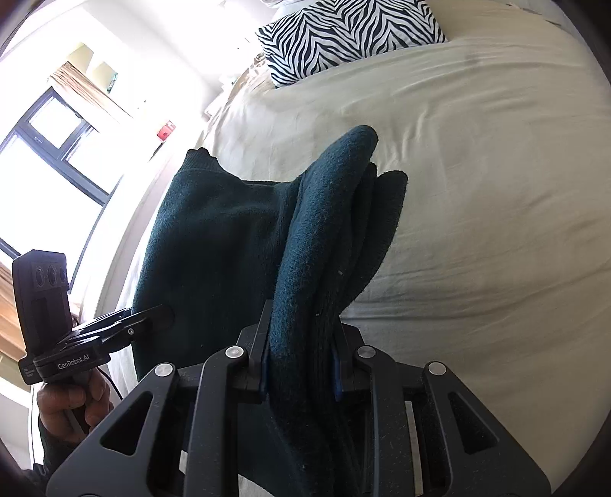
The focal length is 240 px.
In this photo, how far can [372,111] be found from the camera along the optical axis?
34.2 cm

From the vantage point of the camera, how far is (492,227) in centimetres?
16.7

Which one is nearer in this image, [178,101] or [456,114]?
[456,114]

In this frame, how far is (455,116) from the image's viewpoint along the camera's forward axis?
0.245 metres

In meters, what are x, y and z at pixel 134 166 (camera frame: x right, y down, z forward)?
(-1.906, -0.905, 2.117)

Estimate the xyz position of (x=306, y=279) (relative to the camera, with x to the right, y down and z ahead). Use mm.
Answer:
(2, 13, 86)

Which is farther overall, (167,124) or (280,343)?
(167,124)

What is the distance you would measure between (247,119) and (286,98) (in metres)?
0.143

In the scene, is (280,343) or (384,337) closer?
(280,343)

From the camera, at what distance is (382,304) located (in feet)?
0.652

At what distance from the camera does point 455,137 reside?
0.232m

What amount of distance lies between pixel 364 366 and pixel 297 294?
0.035m

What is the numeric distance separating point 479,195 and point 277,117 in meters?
0.483

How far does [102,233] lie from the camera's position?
5.628 ft

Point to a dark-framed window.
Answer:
(50, 145)

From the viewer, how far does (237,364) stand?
7.2 centimetres

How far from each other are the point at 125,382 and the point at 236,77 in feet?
7.872

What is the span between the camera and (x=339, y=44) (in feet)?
1.665
